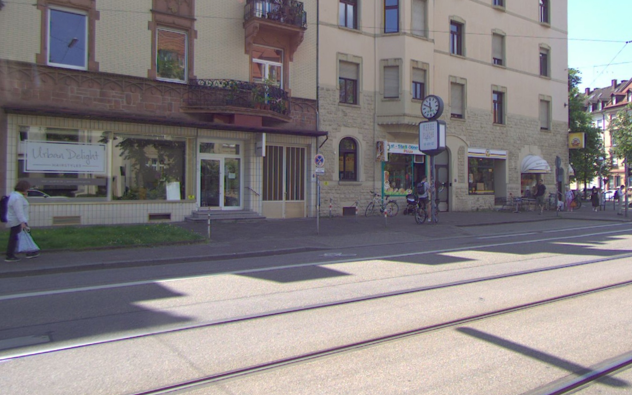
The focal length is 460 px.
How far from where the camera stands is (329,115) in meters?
21.2

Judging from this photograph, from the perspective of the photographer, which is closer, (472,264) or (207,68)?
(472,264)

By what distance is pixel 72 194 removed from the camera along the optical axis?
56.9 ft

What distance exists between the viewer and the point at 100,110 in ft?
52.6

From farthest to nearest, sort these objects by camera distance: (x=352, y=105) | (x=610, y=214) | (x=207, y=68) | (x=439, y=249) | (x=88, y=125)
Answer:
1. (x=610, y=214)
2. (x=352, y=105)
3. (x=207, y=68)
4. (x=88, y=125)
5. (x=439, y=249)

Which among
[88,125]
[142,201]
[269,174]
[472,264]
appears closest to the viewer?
[472,264]

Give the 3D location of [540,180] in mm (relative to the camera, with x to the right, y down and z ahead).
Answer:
(15030, -1103, 30700)

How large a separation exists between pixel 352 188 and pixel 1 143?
13739 millimetres

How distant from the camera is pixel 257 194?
19.3 meters

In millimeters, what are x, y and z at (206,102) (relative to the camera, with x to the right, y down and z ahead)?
(-4267, -3565, 18027)

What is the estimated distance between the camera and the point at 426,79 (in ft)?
75.9

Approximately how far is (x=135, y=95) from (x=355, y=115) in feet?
32.6

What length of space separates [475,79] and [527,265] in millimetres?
20571

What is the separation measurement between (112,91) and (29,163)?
135 inches

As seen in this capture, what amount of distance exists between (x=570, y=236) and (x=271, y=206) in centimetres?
1138

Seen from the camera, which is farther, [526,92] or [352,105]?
[526,92]

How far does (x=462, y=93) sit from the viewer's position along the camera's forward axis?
26.4 m

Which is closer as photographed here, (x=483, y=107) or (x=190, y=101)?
(x=190, y=101)

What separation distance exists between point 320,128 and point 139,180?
7960 mm

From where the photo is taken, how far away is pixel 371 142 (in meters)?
22.5

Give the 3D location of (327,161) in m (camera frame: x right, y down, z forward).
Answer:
(0.55, -1.59, 21.31)

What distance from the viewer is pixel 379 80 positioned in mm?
22514

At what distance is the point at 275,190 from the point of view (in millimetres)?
20082
